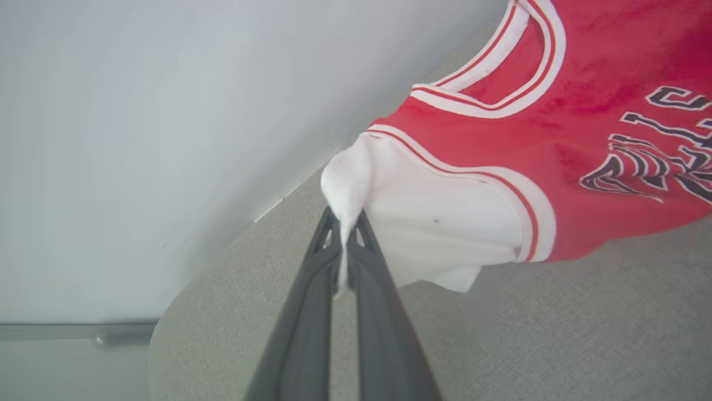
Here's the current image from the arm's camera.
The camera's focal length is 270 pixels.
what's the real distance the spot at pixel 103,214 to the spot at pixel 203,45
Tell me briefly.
~32.4 cm

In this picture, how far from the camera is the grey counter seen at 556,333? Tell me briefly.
21.6 cm.

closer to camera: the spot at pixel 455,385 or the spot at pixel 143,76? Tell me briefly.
The spot at pixel 455,385.

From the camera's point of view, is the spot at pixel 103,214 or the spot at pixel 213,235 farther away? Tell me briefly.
I'd go with the spot at pixel 213,235.

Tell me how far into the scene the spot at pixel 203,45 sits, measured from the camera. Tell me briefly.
Looks like 34.2 cm.

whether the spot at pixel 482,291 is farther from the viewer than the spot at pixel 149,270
no

